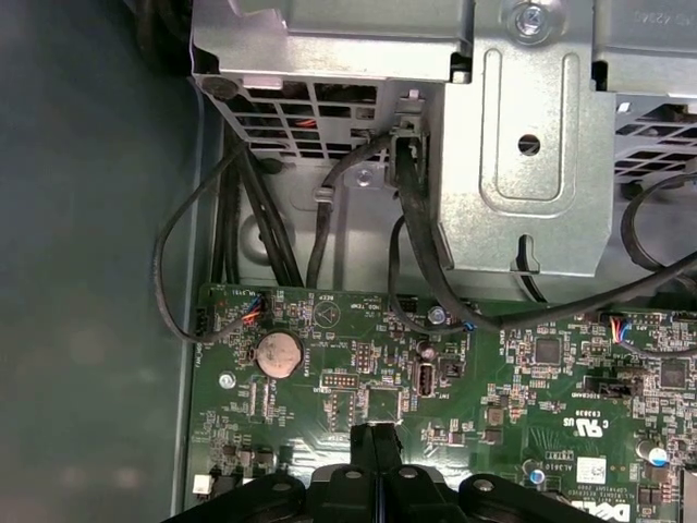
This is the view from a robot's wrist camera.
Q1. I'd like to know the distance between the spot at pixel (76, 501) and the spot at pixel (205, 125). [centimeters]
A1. 14.6

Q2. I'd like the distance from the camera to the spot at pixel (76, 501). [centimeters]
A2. 12.0

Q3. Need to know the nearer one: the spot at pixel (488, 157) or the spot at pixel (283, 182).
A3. spot at pixel (488, 157)

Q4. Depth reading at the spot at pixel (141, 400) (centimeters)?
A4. 15.5

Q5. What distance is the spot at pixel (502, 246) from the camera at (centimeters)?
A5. 12.0

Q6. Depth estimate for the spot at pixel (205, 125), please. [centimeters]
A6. 19.0

